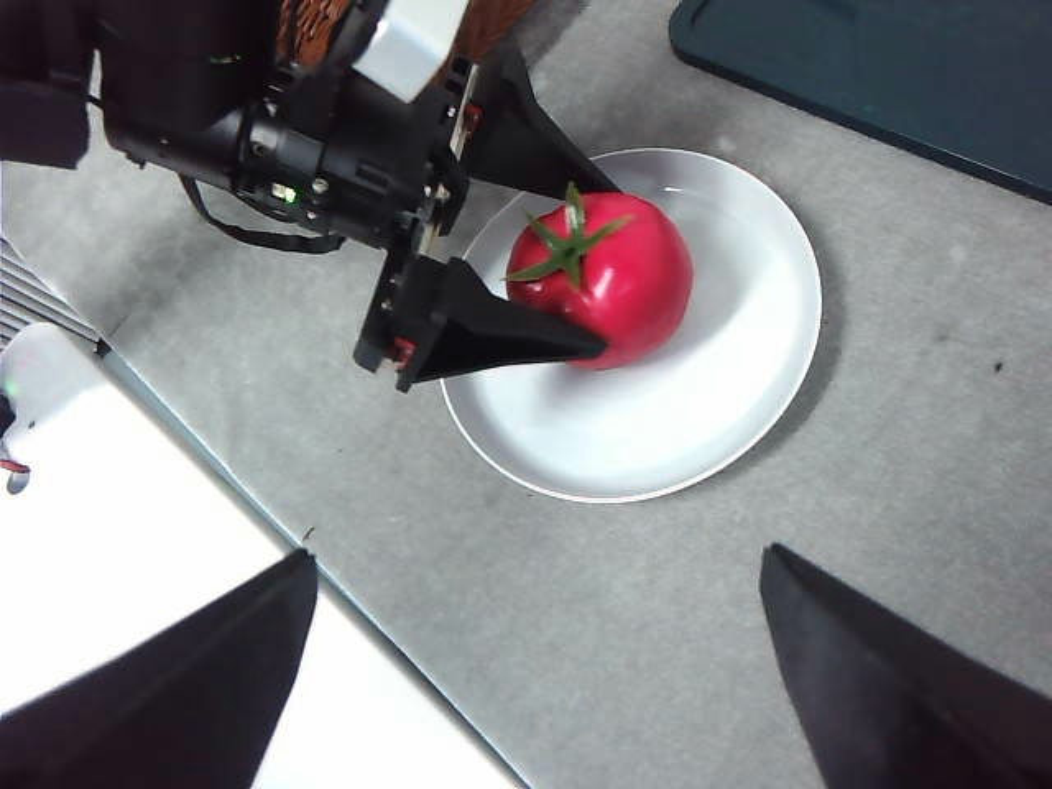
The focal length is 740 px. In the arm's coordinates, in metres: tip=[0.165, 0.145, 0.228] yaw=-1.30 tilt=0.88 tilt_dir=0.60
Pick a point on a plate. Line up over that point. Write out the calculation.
Plate: pixel (740, 354)
Where the gripper would land: (725, 678)
Error right in the image ≈ 0.023 m
Error up in the image ≈ 0.138 m
Image right, in the arm's axes = (cos(yaw), sin(yaw)) = (cos(-1.30), sin(-1.30)) = (0.267, -0.964)
Image up, in the arm's axes = (-sin(yaw), cos(yaw)) = (0.964, 0.267)
Move = error right * image right + error up * image up = 0.023 * (0.267, -0.964) + 0.138 * (0.964, 0.267) = (0.139, 0.015) m
Target = tip + move = (0.165, 0.145) + (0.139, 0.015) = (0.304, 0.160) m
Length of the move = sqrt(0.139^2 + 0.015^2) = 0.140 m
Lined up already (within 0.02 m)? 0.140 >= 0.02, so no
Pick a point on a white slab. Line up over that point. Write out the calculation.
White slab: pixel (150, 609)
Where the gripper would land: (725, 678)
Error right in the image ≈ -0.297 m
Error up in the image ≈ 0.040 m
Image right, in the arm's axes = (cos(yaw), sin(yaw)) = (cos(-1.30), sin(-1.30)) = (0.267, -0.964)
Image up, in the arm's axes = (-sin(yaw), cos(yaw)) = (0.964, 0.267)
Move = error right * image right + error up * image up = -0.297 * (0.267, -0.964) + 0.040 * (0.964, 0.267) = (-0.041, 0.297) m
Target = tip + move = (0.165, 0.145) + (-0.041, 0.297) = (0.124, 0.442) m
Length of the move = sqrt((-0.041)^2 + 0.297^2) = 0.300 m
Lined up already (within 0.02 m)? 0.300 >= 0.02, so no
